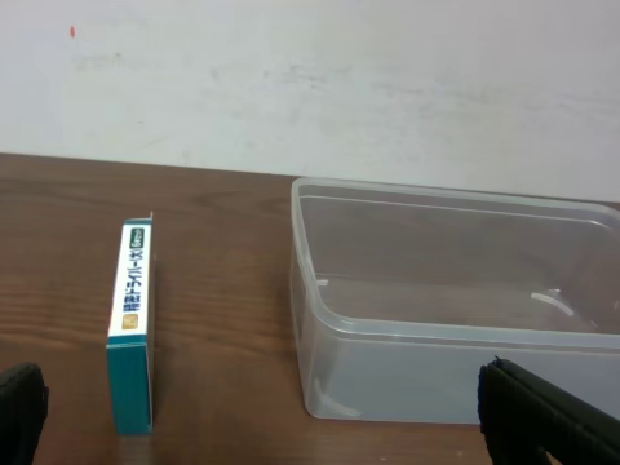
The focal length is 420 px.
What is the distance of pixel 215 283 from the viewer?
385mm

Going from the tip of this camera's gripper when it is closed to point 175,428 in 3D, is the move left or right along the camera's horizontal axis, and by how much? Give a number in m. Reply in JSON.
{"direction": "left", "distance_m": 0.076}

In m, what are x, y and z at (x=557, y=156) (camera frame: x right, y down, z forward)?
(0.374, -0.115, 0.669)

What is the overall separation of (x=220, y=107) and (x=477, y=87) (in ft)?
1.15

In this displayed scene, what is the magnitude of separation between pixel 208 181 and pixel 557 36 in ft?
1.62

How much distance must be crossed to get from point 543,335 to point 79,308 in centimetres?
32.8

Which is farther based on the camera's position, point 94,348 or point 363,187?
point 363,187

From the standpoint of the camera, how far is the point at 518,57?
57.5 cm

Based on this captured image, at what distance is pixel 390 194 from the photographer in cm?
37.2

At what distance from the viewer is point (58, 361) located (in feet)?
0.92

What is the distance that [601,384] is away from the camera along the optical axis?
0.27 metres

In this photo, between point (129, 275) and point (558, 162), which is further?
point (558, 162)

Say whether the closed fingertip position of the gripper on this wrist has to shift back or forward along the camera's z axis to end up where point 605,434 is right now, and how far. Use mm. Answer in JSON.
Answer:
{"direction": "back", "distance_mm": 28}

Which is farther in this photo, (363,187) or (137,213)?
(137,213)

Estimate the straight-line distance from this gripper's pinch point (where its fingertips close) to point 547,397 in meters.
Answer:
0.05

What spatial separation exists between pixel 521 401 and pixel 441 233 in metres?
0.33

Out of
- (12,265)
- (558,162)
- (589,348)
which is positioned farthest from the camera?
(558,162)

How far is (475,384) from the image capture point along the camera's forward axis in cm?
9.4

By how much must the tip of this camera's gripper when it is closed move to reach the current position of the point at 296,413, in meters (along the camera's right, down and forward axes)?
(0.000, 0.089, 0.188)

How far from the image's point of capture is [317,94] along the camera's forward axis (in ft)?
1.84

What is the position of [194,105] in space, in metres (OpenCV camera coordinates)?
(-0.153, -0.168, 0.543)

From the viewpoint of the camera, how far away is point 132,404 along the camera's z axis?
0.767ft

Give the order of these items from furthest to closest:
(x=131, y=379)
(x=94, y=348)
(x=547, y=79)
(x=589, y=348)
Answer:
(x=547, y=79) → (x=94, y=348) → (x=589, y=348) → (x=131, y=379)

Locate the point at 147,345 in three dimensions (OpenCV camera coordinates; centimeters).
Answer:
(-9.2, 6.4, 23.0)

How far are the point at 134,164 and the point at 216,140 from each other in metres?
0.12

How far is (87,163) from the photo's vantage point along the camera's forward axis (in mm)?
552

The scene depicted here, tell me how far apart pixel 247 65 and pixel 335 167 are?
0.19m
